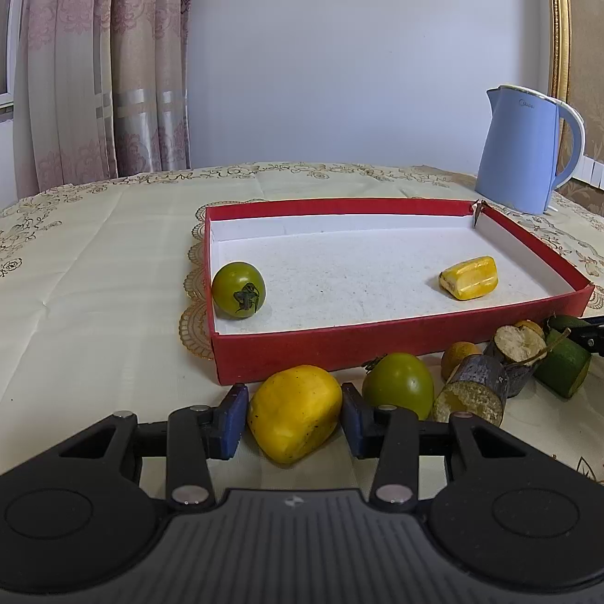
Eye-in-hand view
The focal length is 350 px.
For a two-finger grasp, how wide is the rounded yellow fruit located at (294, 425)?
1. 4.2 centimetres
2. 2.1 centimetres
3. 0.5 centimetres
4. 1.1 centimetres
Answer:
1.
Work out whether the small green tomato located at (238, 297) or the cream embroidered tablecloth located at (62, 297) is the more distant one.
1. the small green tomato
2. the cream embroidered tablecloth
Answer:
2.
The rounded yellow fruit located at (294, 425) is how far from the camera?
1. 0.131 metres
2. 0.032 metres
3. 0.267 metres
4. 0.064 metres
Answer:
1.
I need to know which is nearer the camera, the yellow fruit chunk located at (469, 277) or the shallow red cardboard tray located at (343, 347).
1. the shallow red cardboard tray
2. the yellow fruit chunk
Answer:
1.
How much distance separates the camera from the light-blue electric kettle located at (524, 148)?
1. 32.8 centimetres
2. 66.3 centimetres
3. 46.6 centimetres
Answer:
3.
